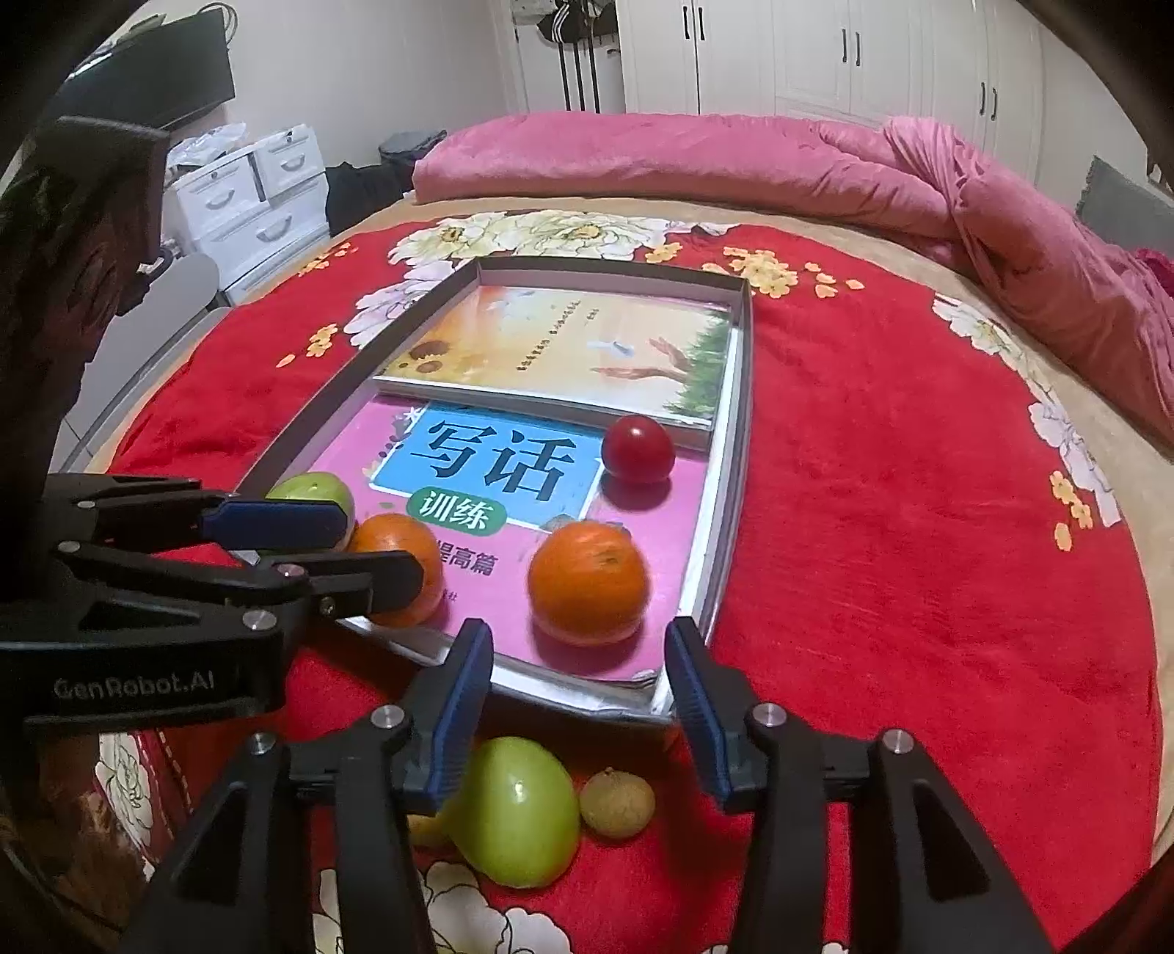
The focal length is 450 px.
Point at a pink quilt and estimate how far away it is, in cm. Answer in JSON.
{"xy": [805, 170], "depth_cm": 44.5}
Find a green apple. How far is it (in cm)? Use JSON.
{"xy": [511, 820], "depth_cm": 10.4}
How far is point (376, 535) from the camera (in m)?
0.15
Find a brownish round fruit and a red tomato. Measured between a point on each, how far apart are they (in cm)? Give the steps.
Brownish round fruit: at (588, 574), depth ≈ 13.4 cm
Red tomato: at (637, 448), depth ≈ 18.6 cm
Difference in the image plane ≈ 5.0 cm
Depth difference = 18.6 − 13.4 = 5.2 cm
Straight-line distance = √(difference in the image plane² + depth difference²) = √(5.0² + 5.2²) = 7.2 cm
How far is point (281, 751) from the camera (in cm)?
6.1
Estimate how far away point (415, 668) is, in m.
0.16
